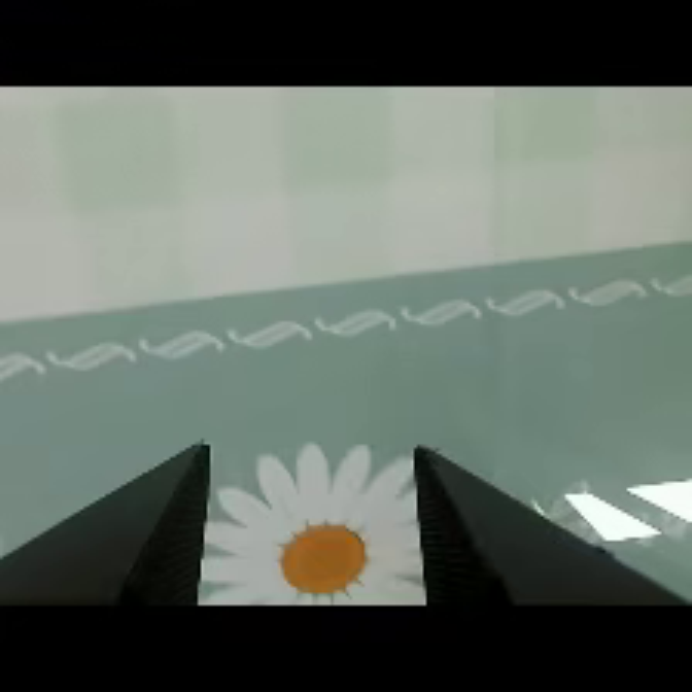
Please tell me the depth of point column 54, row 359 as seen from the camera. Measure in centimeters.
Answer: Somewhere near 29.6 cm.
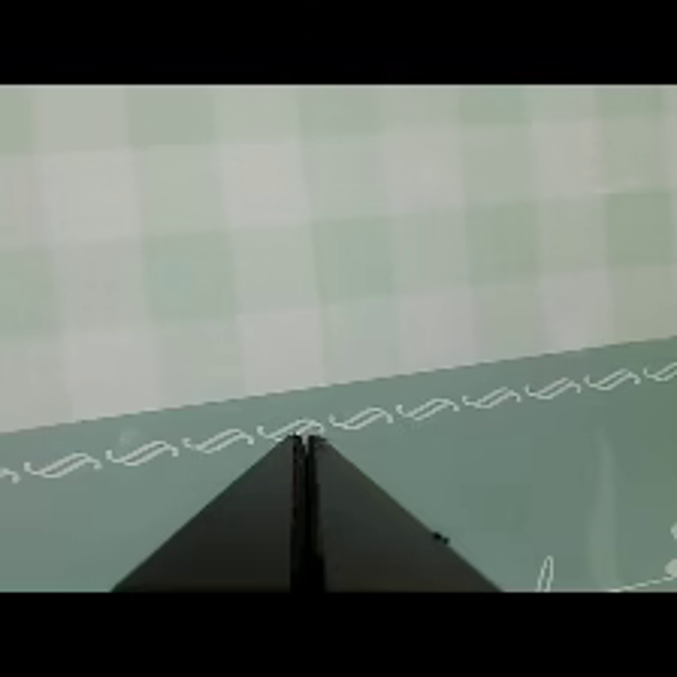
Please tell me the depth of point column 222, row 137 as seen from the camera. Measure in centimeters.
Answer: Somewhere near 33.2 cm.
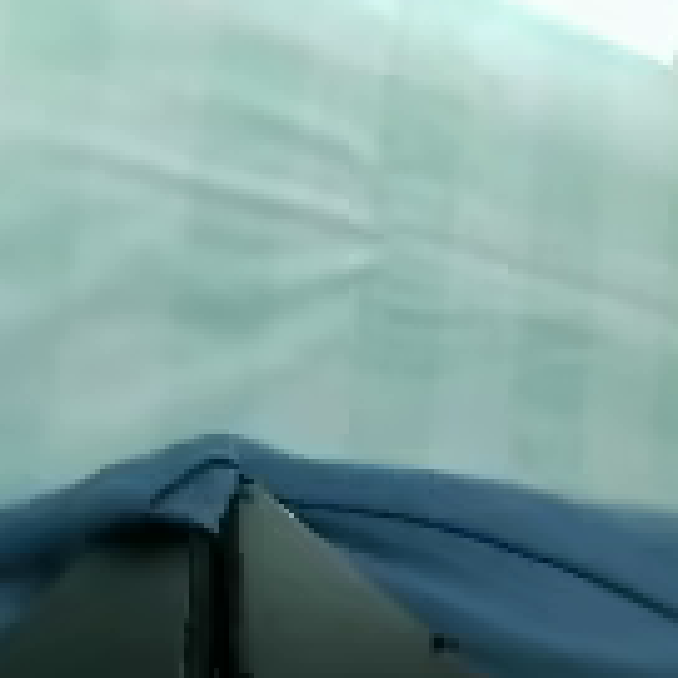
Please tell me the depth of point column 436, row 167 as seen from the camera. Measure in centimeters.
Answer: Somewhere near 48.8 cm.
